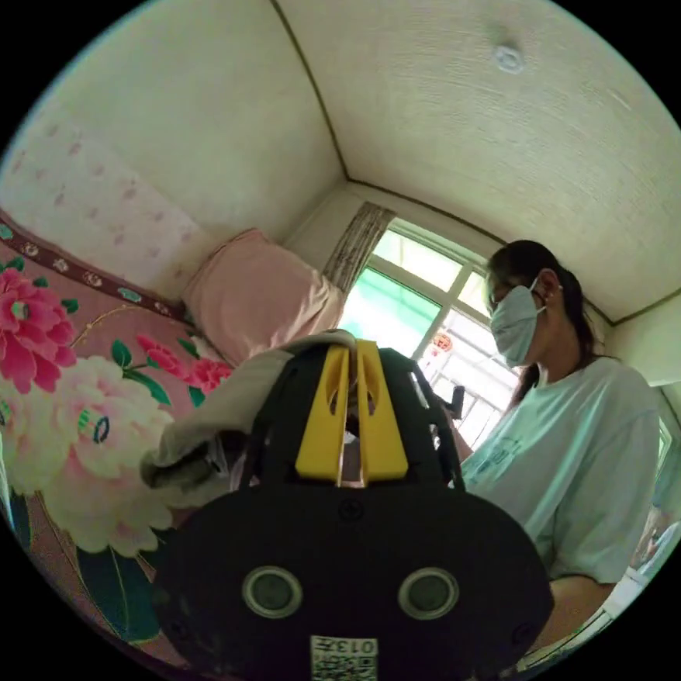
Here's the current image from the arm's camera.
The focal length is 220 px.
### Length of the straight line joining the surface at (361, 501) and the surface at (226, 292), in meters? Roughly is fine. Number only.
1.6

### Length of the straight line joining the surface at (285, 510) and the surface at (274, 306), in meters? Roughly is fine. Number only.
1.4

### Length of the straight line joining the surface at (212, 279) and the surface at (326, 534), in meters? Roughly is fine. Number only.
1.7

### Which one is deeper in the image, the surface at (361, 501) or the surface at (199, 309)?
surface at (199, 309)

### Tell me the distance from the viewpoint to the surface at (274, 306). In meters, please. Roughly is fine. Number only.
1.4

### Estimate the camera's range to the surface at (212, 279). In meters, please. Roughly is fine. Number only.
1.4

